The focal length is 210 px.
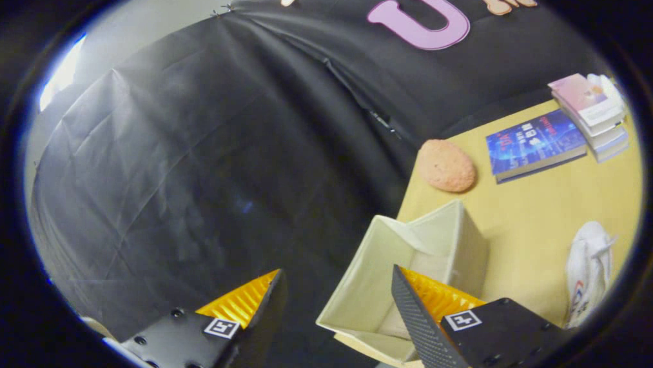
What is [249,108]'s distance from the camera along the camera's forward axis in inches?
25.27

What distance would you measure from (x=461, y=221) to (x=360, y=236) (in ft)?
1.658

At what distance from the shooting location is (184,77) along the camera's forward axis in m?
0.534

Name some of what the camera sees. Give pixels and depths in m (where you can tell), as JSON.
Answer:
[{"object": "blue book", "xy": [535, 143]}, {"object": "cream fabric storage box", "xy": [373, 272], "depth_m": 0.358}, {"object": "wooden table", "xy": [534, 208]}]

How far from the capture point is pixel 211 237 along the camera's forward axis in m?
0.516

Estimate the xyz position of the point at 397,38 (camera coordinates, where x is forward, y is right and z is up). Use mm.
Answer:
(571, 249, 623)

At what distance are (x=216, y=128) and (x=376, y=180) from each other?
66.0 cm

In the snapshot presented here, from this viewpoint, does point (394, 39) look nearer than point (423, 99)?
Yes

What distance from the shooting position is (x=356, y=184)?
0.799 m

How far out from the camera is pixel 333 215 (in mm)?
700

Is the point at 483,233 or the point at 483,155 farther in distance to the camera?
the point at 483,155

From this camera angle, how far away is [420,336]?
2.54 inches

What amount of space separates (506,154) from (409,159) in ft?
1.829

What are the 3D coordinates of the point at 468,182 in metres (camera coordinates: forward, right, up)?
(0.439, 0.348, 0.007)

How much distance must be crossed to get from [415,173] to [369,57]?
55.6 centimetres

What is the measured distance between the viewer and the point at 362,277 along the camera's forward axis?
34.5cm

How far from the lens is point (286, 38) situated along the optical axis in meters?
0.723

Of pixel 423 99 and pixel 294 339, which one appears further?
pixel 423 99
